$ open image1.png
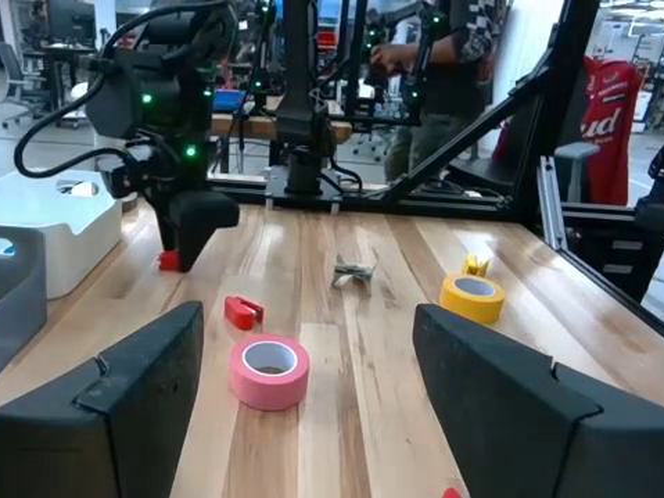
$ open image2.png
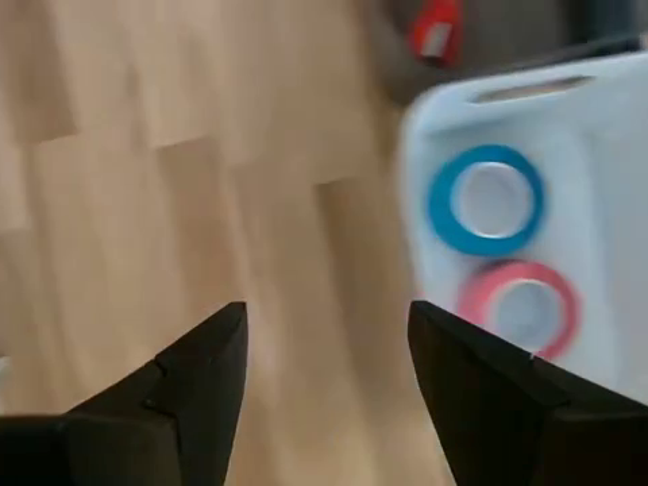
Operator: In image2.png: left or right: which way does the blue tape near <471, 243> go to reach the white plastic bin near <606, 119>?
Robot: right
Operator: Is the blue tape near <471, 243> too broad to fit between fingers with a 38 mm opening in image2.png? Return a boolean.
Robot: true
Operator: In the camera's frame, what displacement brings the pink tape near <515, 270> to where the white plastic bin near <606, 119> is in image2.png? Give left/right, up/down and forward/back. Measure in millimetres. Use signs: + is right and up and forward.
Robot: (48, 84, -7)
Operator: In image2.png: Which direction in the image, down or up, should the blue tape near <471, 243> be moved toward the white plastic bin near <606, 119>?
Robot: up
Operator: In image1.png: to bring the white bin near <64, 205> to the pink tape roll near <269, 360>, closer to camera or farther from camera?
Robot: closer
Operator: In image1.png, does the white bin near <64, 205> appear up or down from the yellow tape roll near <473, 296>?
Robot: up
